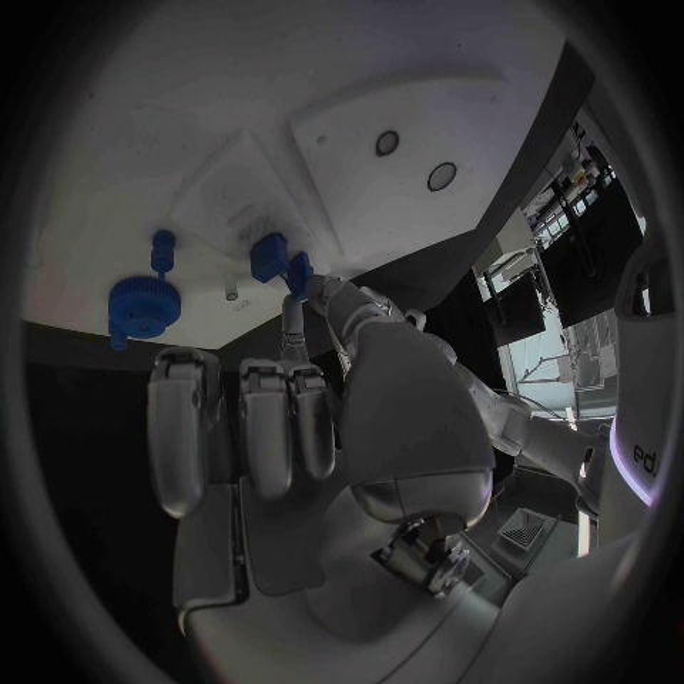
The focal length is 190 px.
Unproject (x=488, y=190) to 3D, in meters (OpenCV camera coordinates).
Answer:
(0.136, -0.109, 0.120)

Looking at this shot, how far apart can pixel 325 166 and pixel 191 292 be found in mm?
133

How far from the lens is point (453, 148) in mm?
80

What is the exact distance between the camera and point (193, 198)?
0.065m

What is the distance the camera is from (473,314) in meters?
1.291

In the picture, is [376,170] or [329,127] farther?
[376,170]

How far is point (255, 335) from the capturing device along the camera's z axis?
28.5 centimetres

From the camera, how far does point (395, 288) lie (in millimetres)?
307

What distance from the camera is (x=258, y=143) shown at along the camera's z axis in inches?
2.47

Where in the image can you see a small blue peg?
(163, 244)

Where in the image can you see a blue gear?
(143, 301)

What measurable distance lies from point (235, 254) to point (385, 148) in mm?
102

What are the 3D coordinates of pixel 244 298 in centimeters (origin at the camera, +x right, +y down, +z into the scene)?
(-9.2, -3.5, 17.8)

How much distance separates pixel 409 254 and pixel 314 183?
0.519 feet

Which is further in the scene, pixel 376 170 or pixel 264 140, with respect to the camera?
pixel 376 170

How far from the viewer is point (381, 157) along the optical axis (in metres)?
0.083

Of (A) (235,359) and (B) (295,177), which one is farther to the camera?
(A) (235,359)

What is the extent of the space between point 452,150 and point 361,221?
0.074 m

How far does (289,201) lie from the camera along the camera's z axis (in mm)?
95
